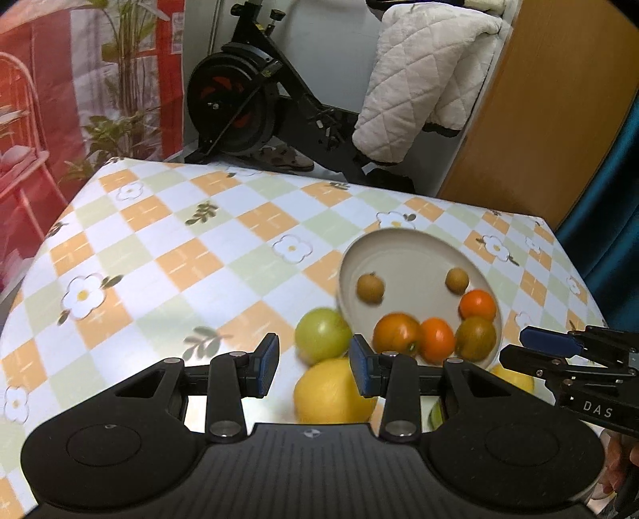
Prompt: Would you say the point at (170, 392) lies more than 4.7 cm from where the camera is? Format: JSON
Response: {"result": true}

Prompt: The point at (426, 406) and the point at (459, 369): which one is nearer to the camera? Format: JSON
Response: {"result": "point at (459, 369)"}

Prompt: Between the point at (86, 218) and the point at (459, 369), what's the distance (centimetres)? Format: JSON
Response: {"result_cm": 42.5}

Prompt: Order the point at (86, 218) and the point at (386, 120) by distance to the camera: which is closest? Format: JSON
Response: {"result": "point at (86, 218)"}

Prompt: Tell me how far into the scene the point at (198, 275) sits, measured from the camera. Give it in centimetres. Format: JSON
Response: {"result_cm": 29.0}

